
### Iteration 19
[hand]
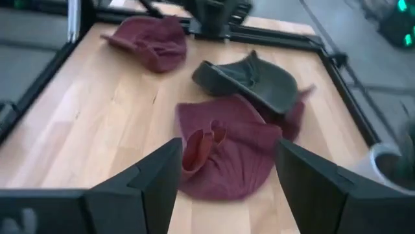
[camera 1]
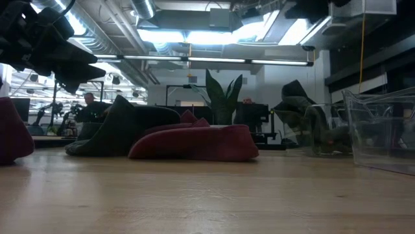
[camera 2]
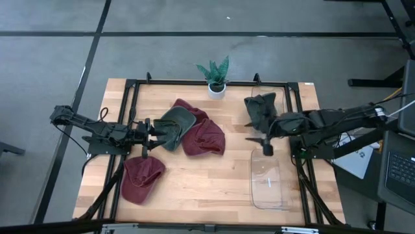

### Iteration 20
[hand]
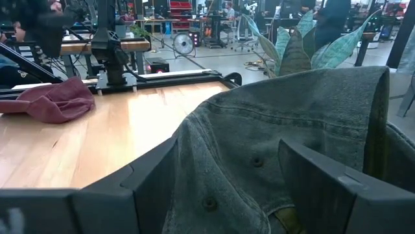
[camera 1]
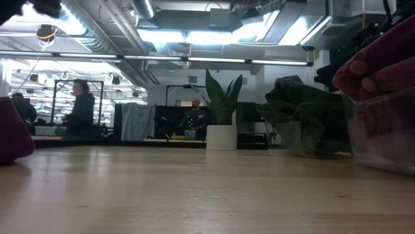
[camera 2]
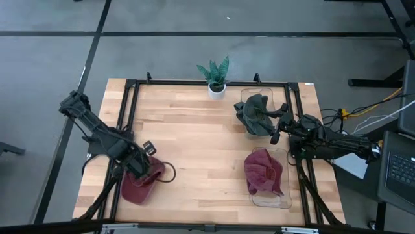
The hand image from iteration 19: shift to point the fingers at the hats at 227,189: 2.3 centimetres right; 17.9 centimetres down
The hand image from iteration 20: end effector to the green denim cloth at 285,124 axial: 5.8 centimetres
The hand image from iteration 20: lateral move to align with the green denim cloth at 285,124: 5.2 centimetres right
